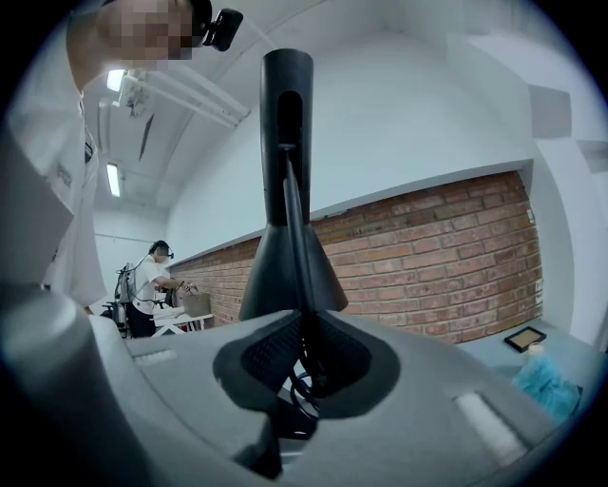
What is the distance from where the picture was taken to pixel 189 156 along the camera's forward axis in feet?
5.855

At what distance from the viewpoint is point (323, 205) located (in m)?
0.604

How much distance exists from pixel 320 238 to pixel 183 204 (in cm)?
252.5

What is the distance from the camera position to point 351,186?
548 mm

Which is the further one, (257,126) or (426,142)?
(257,126)

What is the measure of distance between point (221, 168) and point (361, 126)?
4.370 feet

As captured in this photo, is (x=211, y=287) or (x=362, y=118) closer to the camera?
(x=362, y=118)

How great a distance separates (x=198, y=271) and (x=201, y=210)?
2.692 ft

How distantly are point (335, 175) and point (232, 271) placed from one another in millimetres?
1101

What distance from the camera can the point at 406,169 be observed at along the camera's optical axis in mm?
438

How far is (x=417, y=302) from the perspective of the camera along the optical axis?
0.474 m

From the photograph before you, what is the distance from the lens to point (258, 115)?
1041 mm

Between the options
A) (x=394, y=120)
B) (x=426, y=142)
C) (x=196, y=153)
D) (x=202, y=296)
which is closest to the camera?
(x=426, y=142)

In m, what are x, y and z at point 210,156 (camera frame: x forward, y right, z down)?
(1.544, -1.278, -1.120)

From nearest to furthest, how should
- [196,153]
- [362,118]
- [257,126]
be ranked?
[362,118] < [257,126] < [196,153]

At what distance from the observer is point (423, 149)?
40.3cm

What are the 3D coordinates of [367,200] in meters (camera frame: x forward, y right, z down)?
(0.554, 0.252, -0.166)

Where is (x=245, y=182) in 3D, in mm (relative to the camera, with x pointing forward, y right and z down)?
(958, -442, -424)

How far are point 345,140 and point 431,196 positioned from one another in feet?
1.511

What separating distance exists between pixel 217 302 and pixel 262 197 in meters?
1.197

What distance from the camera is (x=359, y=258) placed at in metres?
0.627

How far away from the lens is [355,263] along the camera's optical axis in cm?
63.3

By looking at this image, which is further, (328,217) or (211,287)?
(211,287)
